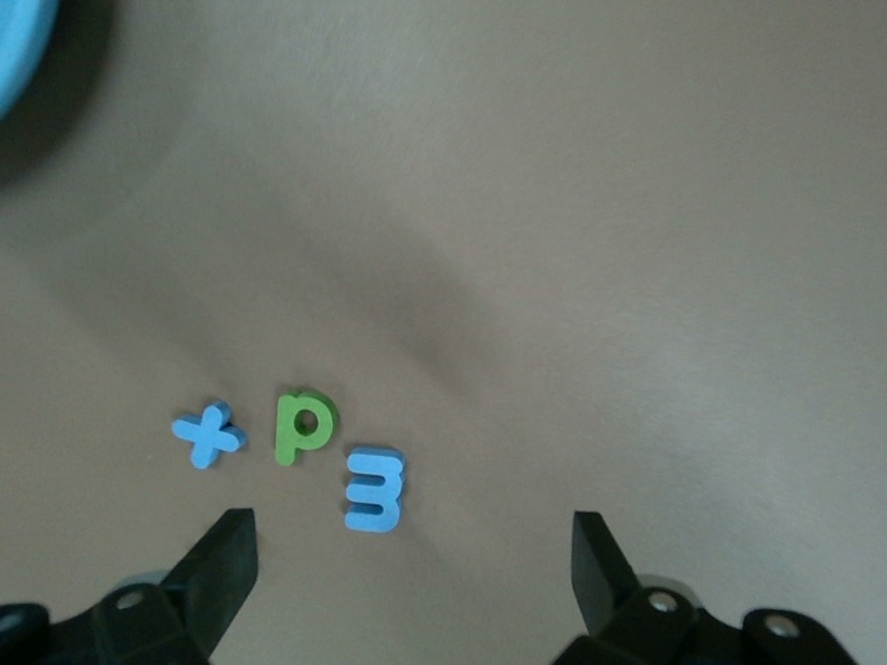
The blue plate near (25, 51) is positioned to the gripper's left.
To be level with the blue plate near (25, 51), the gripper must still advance 0.04 m.
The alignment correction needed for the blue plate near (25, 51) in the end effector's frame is 0.14 m to the left and 0.16 m up.
